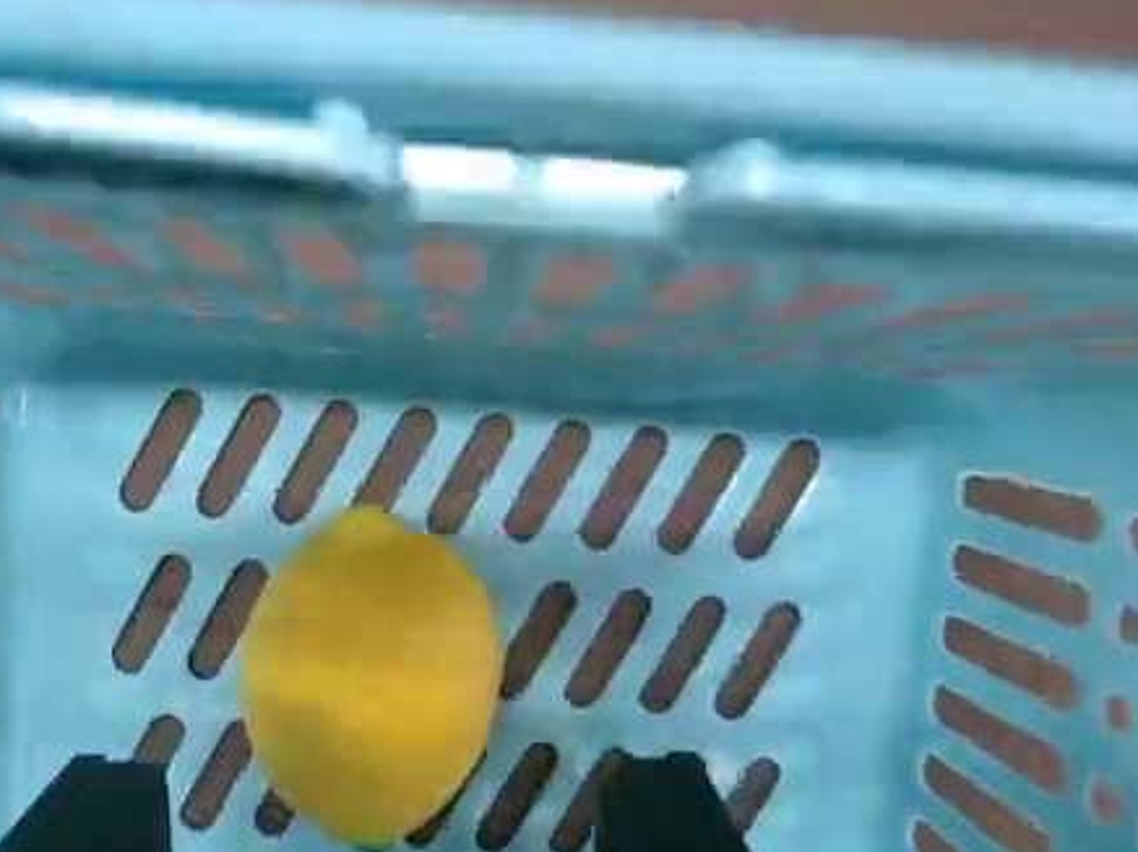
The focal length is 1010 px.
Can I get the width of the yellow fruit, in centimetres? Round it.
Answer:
7 centimetres
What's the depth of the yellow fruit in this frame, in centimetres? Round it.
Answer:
23 centimetres
